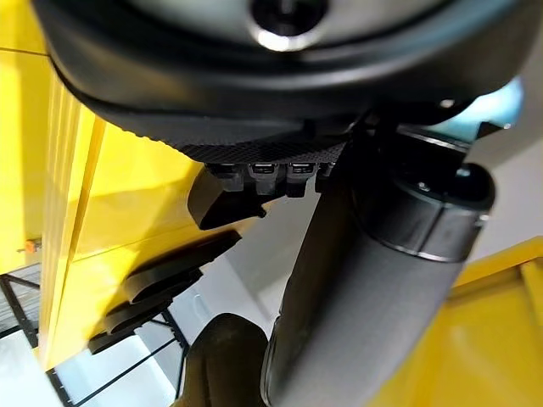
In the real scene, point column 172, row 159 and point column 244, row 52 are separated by 277 mm, point to point.
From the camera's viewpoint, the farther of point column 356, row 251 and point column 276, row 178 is point column 276, row 178.
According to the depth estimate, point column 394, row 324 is 67 mm from the camera.
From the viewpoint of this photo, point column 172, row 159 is 294 mm away.
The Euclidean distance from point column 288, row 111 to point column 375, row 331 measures 60 mm.
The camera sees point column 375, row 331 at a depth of 68 mm.
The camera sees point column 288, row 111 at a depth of 58 mm.
